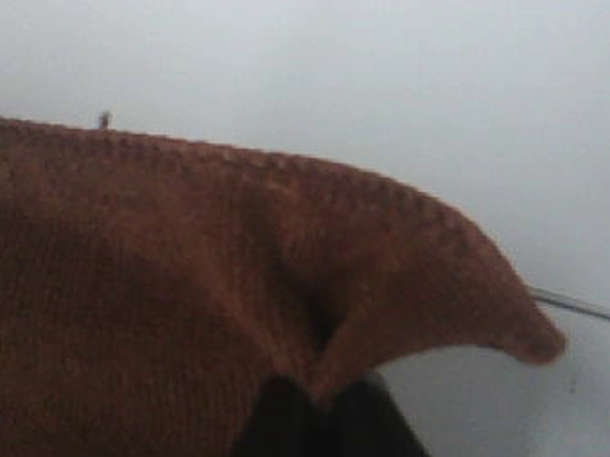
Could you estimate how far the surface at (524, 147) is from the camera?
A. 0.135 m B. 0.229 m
B.
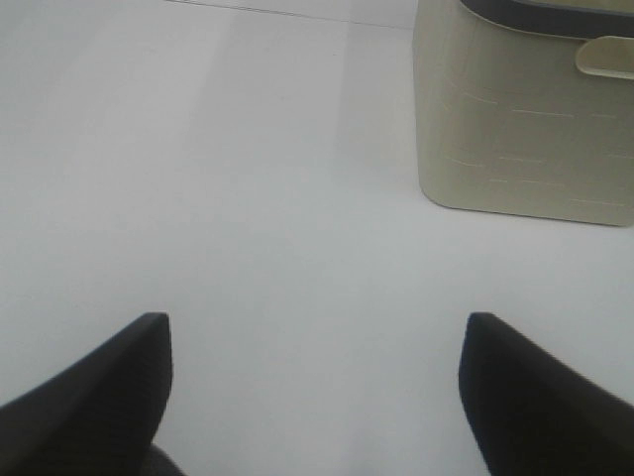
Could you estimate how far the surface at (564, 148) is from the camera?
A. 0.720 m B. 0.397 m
B.
